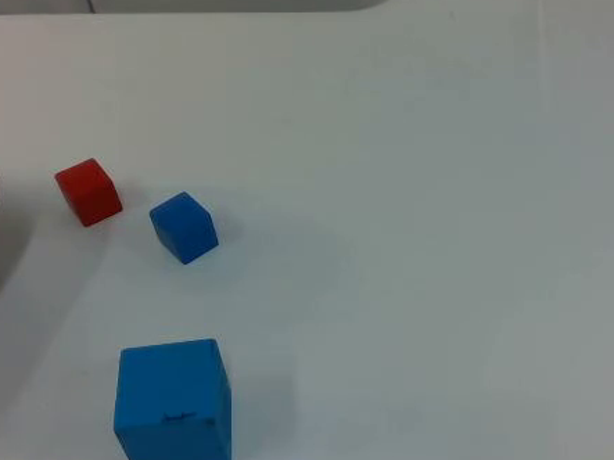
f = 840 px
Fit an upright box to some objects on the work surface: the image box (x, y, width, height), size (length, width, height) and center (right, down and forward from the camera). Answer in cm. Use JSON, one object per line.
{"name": "blue cube", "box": [150, 193, 69, 72], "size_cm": [3.1, 3.0, 2.9], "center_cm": [-7.9, 0.1, 54.5]}

